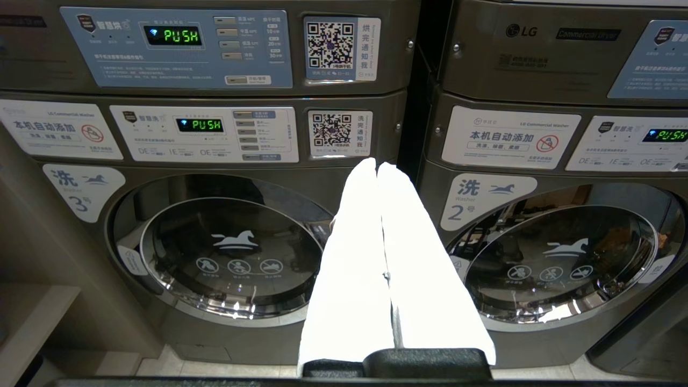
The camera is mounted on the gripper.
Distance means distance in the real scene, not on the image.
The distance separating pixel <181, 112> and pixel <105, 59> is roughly 11.3 cm.
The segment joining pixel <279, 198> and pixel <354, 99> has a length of 24.9 cm.
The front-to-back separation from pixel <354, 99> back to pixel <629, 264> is 28.6 cm.
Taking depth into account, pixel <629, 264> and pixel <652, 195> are 24.4 cm apart.
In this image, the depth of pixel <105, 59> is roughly 48.0 cm.
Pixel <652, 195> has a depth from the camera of 65.8 cm.
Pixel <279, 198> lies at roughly 67.6 cm from the camera.
